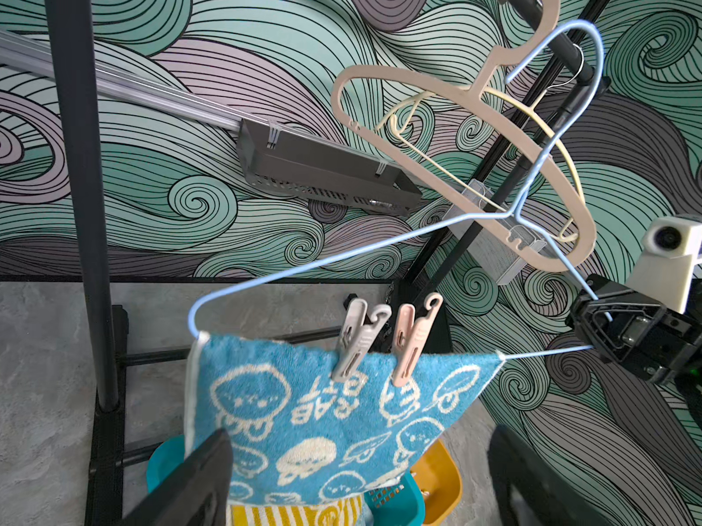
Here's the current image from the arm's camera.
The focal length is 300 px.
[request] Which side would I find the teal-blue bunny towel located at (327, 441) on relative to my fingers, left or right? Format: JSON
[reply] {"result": "left"}
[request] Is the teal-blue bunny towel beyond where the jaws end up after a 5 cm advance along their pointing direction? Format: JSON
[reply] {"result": true}
